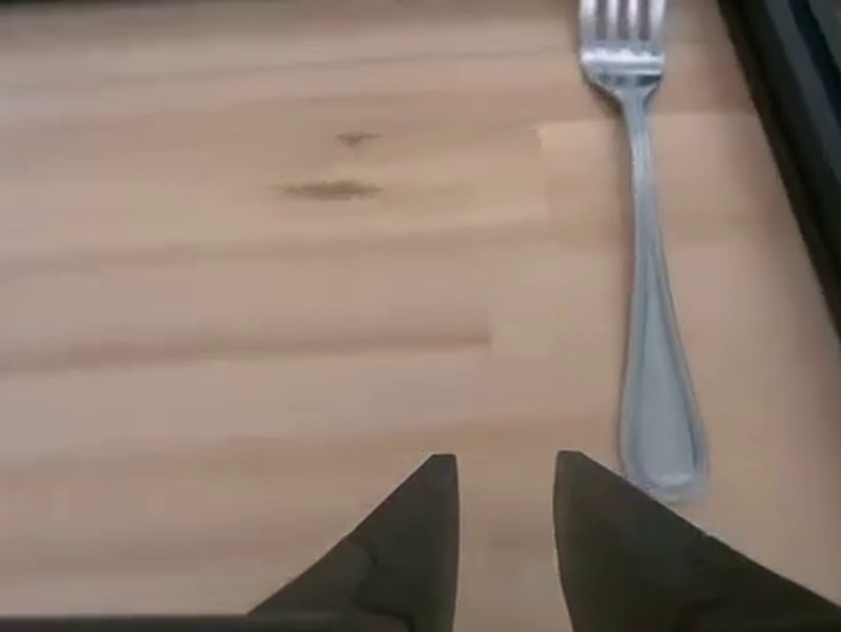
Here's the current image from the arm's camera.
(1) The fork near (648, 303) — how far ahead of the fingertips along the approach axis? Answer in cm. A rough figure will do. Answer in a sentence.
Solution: The forward distance from the fingertips along the tool axis to the fork near (648, 303) is 8 cm.
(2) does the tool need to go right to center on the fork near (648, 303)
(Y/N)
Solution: Y
